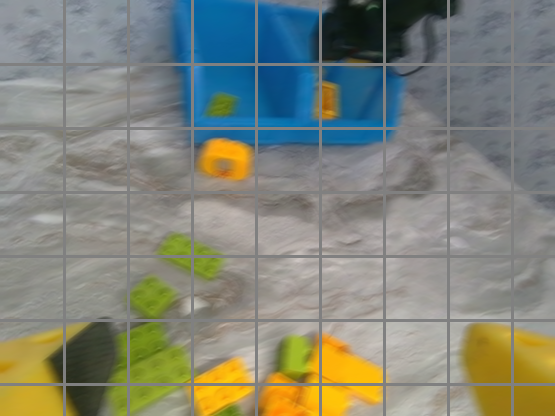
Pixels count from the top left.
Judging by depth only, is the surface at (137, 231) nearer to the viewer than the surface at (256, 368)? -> No
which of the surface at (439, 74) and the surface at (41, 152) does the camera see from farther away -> The surface at (439, 74)
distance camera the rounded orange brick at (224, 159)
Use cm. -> Approx. 44.0 cm
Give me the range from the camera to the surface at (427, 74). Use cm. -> Approx. 76.5 cm
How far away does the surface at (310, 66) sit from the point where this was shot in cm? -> Approx. 48.0 cm
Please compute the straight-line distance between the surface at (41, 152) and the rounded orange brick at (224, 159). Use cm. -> Approx. 21.8 cm
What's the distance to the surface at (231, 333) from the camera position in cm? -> Approx. 34.4 cm
